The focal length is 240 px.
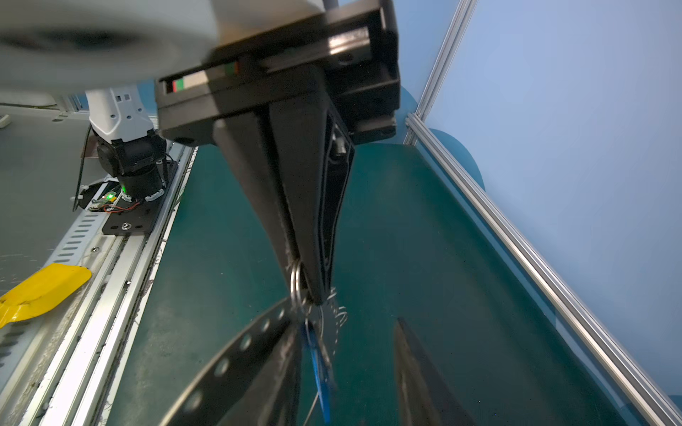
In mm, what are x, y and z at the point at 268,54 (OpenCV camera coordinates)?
(-27, -48, 88)

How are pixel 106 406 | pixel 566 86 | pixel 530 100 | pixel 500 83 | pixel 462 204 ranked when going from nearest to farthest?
1. pixel 106 406
2. pixel 566 86
3. pixel 530 100
4. pixel 500 83
5. pixel 462 204

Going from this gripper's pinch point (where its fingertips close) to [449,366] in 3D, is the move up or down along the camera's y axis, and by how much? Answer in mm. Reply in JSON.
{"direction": "down", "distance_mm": 208}

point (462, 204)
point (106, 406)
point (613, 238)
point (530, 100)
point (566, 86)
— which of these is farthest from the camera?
point (462, 204)

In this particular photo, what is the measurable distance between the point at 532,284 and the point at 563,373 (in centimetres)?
15.4

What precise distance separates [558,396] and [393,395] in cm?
28.2

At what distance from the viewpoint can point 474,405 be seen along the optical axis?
352 mm

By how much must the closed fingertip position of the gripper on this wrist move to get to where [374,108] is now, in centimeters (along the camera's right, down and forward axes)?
(1.6, -8.8, 1.5)

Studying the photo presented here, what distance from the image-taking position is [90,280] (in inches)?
14.04

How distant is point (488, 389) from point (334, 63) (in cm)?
49.1

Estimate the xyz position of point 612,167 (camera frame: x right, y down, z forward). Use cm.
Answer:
(46.0, -4.3, 40.5)

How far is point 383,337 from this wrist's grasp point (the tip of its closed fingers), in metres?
0.349

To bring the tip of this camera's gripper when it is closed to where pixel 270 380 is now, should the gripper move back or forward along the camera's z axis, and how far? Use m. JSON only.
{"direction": "back", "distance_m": 0.030}

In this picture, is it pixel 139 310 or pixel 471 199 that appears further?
pixel 471 199

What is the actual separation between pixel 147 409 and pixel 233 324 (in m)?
0.114

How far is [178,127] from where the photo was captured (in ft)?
0.314

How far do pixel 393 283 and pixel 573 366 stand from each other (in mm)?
340

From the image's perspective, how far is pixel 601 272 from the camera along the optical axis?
1.384ft

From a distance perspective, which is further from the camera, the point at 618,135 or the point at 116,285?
the point at 618,135

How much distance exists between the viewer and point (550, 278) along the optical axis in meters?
0.445

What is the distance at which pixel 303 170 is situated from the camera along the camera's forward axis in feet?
0.298

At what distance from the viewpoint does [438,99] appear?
813 millimetres

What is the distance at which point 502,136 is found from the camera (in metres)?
0.597

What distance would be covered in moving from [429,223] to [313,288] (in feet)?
1.859

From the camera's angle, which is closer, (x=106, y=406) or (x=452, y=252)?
(x=106, y=406)

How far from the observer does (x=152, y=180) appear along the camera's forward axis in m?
0.459

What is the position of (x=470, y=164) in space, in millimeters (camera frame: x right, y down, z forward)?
(368, -82, 691)
